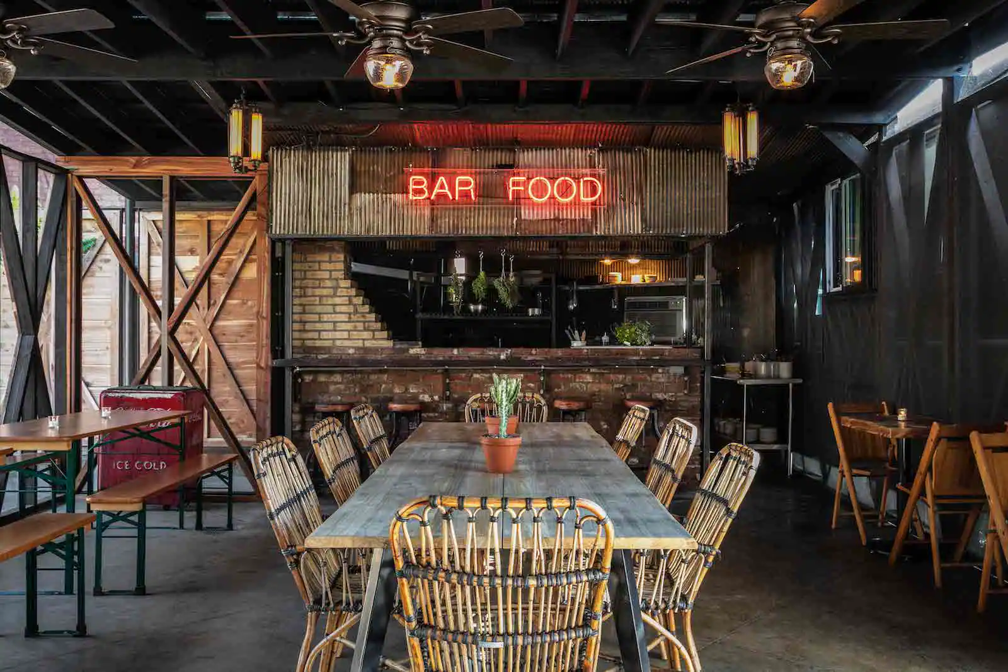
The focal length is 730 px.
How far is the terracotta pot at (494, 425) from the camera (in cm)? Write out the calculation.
Endpoints: (485, 425), (518, 425)
Real size: about 15.7 cm
Size in the image = 518 - 485 = 33 px
Distance from the camera = focal length * real size / size in the image = 730 * 15.7 / 33 = 347.3 cm
